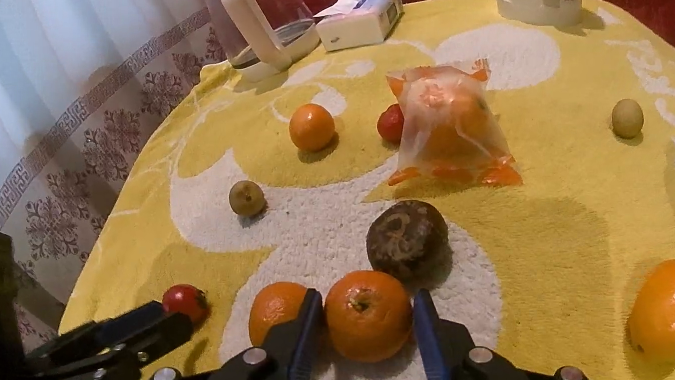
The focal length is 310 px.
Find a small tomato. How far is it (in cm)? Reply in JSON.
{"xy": [390, 122], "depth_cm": 20.4}
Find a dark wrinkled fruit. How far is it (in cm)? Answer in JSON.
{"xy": [406, 243], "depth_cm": 13.5}
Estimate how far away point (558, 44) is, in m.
0.23
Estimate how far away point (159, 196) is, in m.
0.31
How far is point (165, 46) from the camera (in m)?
0.60
